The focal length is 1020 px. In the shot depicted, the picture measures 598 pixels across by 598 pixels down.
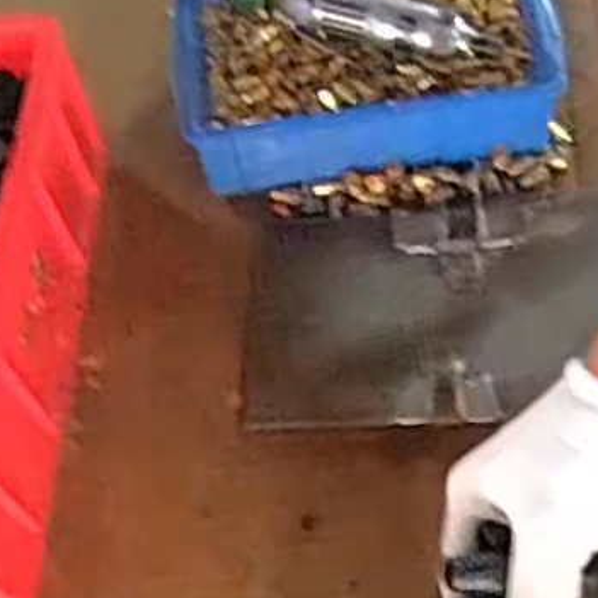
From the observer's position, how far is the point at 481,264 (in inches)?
29.07

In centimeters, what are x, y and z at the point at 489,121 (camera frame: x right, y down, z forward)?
(14.4, -13.4, 76.2)

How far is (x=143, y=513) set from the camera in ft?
2.304

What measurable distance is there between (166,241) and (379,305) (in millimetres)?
177

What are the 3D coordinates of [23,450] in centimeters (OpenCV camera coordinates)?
(-17.4, 9.6, 66.0)

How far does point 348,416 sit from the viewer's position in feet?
2.286

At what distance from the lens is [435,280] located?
738 millimetres

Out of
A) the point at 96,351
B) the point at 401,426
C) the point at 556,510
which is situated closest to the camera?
the point at 556,510

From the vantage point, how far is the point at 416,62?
0.796 meters

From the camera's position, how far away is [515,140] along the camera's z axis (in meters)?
0.778

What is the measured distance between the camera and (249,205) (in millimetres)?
812

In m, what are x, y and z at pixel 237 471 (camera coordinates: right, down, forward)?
(-0.041, 0.117, 0.702)

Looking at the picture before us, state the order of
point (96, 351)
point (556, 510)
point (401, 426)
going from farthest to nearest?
point (96, 351) → point (401, 426) → point (556, 510)

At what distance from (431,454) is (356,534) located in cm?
7.1

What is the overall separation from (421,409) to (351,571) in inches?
4.58

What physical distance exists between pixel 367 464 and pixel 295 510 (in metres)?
0.056

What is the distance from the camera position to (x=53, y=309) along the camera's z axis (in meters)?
0.725

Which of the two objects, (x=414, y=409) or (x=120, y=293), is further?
(x=120, y=293)

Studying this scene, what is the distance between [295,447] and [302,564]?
0.079 metres

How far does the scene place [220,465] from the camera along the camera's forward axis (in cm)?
71.0

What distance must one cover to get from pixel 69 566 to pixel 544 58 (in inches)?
19.40

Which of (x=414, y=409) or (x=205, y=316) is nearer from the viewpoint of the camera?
(x=414, y=409)

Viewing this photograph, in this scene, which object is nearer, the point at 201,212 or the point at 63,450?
the point at 63,450
